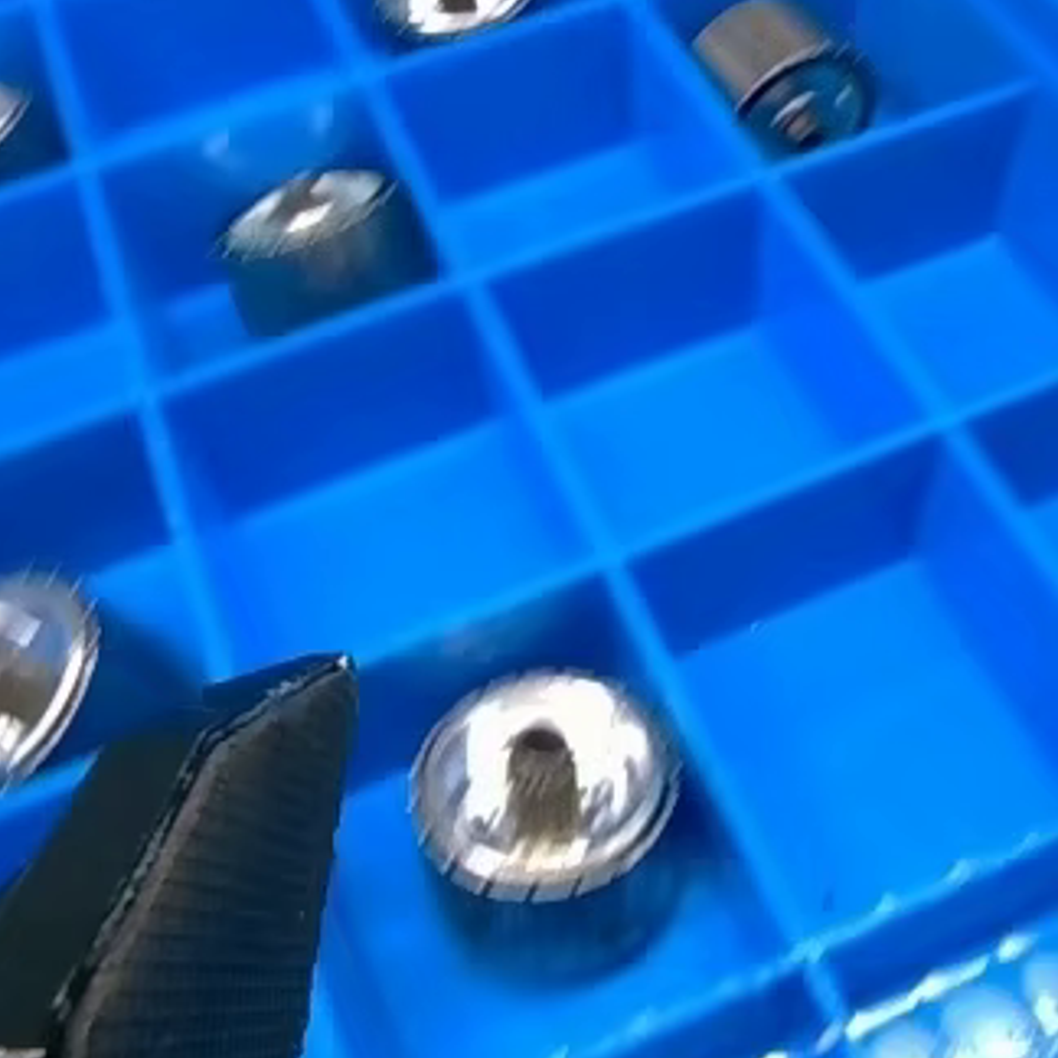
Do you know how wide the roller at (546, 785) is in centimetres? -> 3.1
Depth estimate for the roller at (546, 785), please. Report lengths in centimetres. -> 15.9
